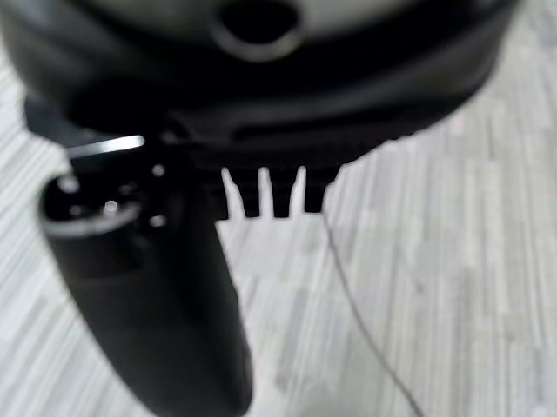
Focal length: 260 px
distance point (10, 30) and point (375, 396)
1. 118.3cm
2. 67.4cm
2. 67.4cm

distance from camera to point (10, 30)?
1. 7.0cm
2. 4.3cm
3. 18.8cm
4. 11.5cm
2. 4.3cm

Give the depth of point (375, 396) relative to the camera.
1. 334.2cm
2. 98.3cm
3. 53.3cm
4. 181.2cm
3. 53.3cm

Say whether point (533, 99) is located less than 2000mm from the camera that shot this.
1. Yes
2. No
1. Yes

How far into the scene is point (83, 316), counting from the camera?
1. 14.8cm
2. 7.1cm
2. 7.1cm

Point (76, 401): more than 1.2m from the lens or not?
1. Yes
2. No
2. No

